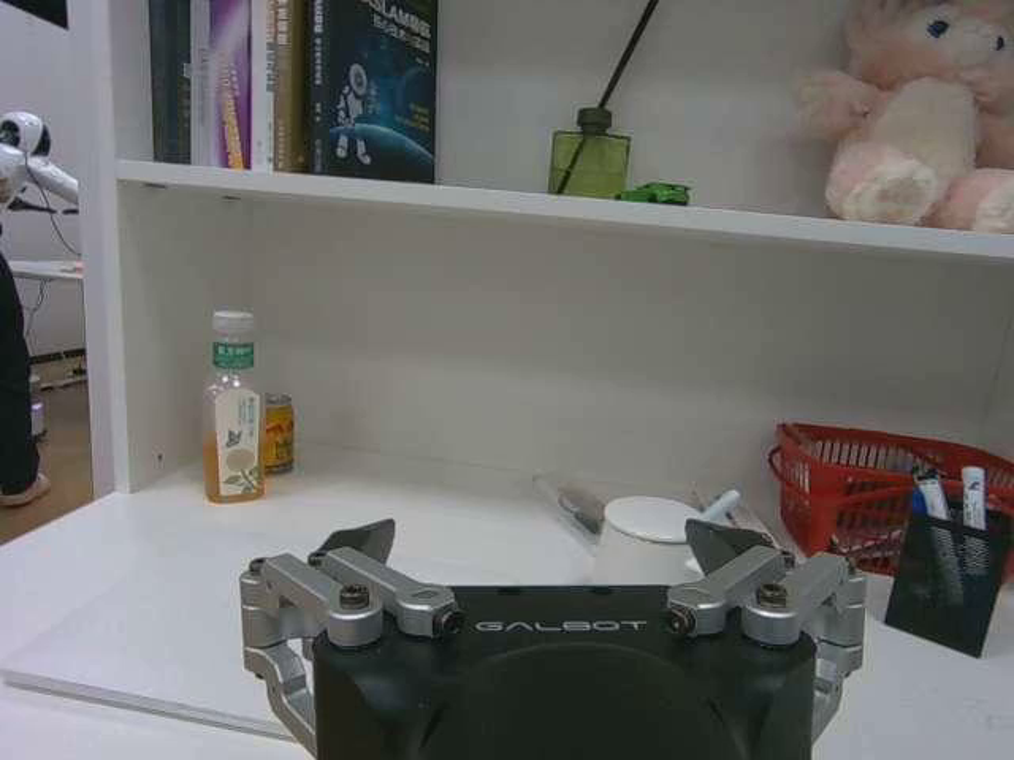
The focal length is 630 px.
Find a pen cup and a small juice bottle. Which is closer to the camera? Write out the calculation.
Pen cup: at (948, 578), depth ≈ 52.4 cm
Small juice bottle: at (233, 404), depth ≈ 64.9 cm
Compare the depths: 52.4 < 64.9
Closer: pen cup
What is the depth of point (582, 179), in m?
0.73
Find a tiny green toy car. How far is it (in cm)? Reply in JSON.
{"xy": [667, 193], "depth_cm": 55.3}
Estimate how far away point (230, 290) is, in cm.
81.3
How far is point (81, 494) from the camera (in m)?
2.35
